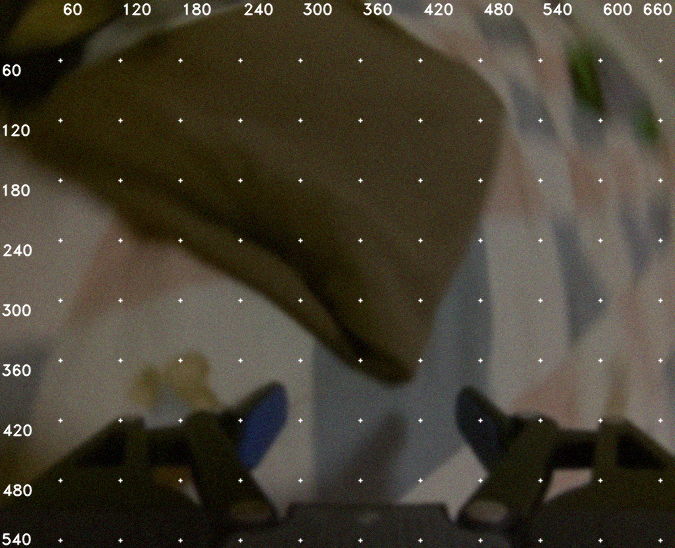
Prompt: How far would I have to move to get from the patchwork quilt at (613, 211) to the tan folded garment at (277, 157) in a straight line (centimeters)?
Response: 53.6 cm

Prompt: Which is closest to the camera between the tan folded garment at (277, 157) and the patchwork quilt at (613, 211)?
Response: the tan folded garment

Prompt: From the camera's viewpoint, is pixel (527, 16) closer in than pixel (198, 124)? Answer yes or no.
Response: no

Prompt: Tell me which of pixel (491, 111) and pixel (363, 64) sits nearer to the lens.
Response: pixel (363, 64)

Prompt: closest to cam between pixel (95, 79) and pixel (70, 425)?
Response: pixel (70, 425)

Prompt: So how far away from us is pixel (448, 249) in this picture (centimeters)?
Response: 23.9 cm

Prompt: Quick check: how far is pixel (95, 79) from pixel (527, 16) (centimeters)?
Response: 80.4 cm

